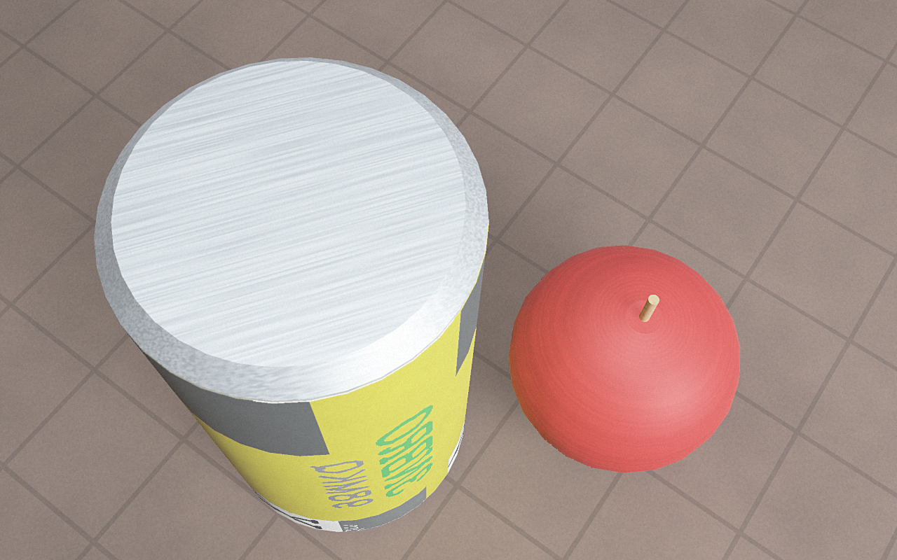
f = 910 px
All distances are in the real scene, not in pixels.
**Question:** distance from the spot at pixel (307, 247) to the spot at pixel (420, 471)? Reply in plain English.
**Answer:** The straight-line distance between the spot at pixel (307, 247) and the spot at pixel (420, 471) is 3.3 inches.

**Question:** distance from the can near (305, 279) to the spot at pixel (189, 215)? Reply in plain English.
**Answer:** The straight-line distance between the can near (305, 279) and the spot at pixel (189, 215) is 0.9 inches.

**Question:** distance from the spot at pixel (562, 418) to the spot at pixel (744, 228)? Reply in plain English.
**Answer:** The straight-line distance between the spot at pixel (562, 418) and the spot at pixel (744, 228) is 4.2 inches.

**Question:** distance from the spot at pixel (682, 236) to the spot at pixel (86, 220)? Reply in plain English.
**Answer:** The straight-line distance between the spot at pixel (682, 236) and the spot at pixel (86, 220) is 7.4 inches.

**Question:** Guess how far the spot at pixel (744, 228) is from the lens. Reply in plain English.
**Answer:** The range from the camera to the spot at pixel (744, 228) is 11.4 inches.

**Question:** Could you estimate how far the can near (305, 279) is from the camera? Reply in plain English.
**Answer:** By my estimate, the can near (305, 279) is 5.7 inches from the camera.

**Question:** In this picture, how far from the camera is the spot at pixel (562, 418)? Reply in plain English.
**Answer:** Looking through the camera, the spot at pixel (562, 418) is about 8.7 inches away.

